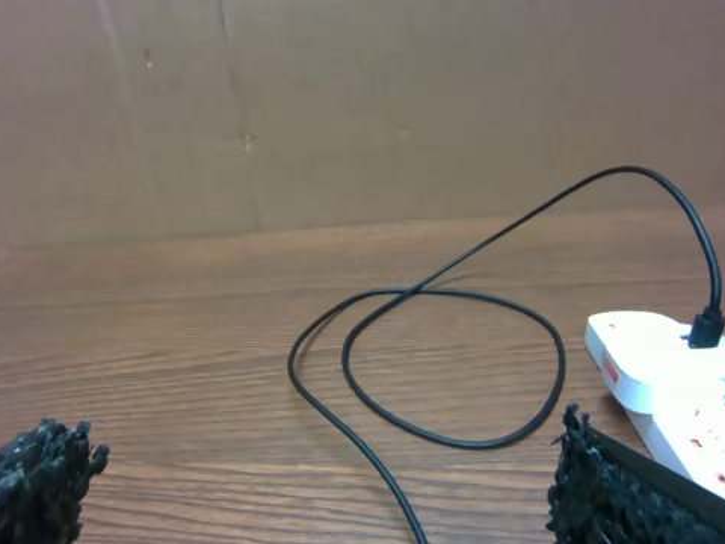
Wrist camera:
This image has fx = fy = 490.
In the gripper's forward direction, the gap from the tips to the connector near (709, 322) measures 6.5 inches.
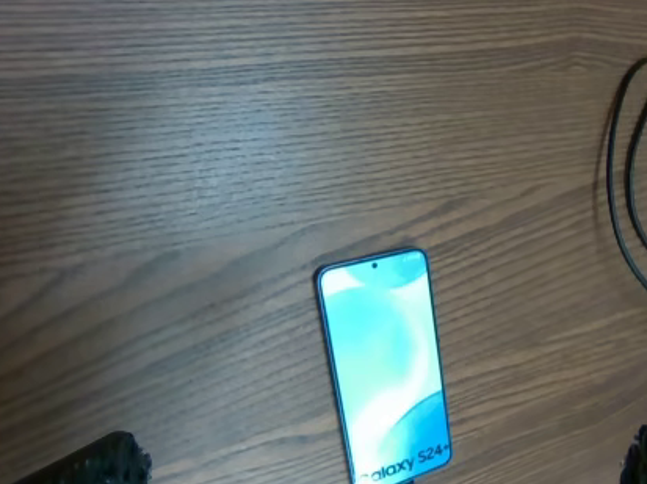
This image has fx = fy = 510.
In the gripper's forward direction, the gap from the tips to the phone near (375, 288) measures 8.4 inches.
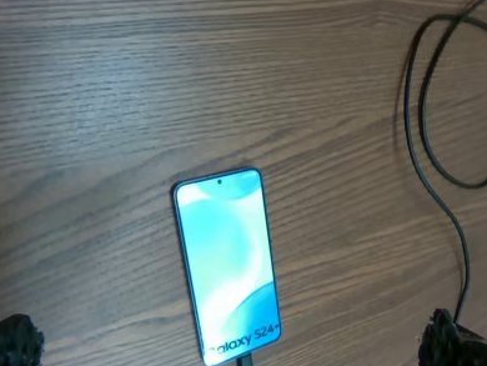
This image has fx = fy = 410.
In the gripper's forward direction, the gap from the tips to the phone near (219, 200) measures 8.3 inches.
